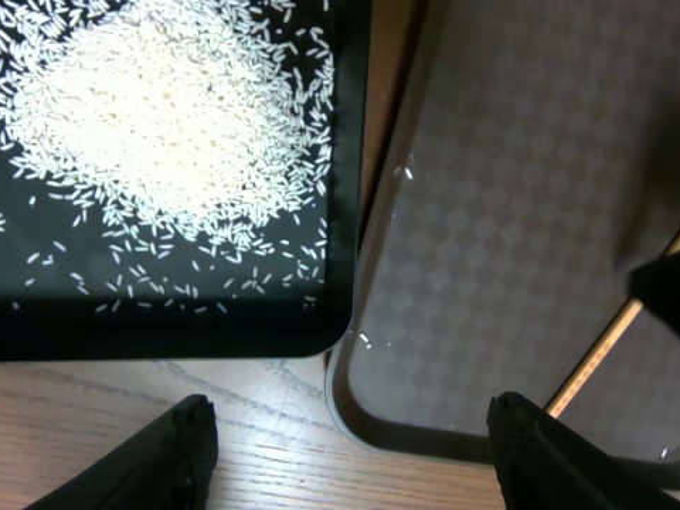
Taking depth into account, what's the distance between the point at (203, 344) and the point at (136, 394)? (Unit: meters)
0.06 m
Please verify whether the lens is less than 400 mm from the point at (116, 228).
Yes
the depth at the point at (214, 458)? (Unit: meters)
0.10 m
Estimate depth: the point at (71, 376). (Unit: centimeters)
25 cm
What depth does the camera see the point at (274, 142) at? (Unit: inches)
9 in
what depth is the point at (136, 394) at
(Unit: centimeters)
25 cm
